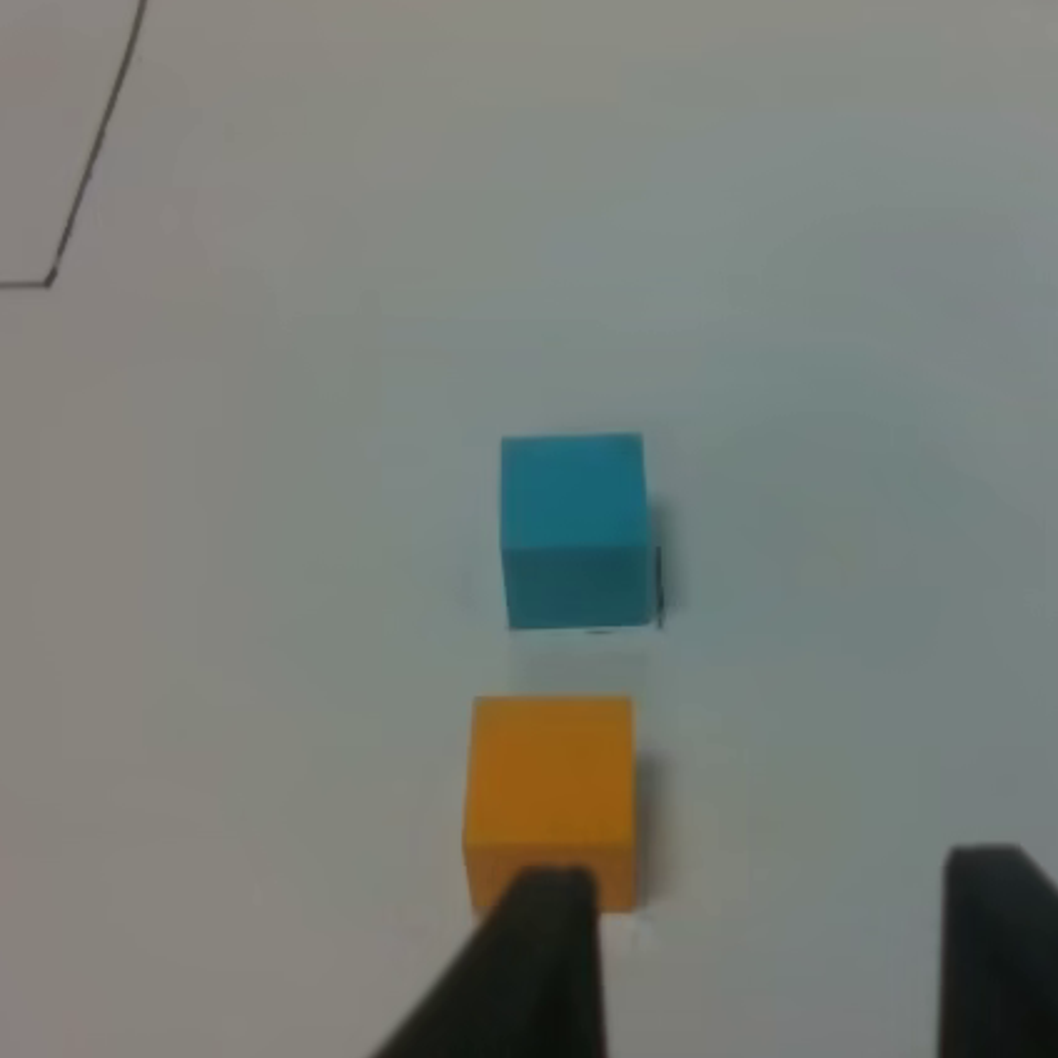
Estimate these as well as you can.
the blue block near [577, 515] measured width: 0.04 m
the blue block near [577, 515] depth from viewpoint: 0.40 m
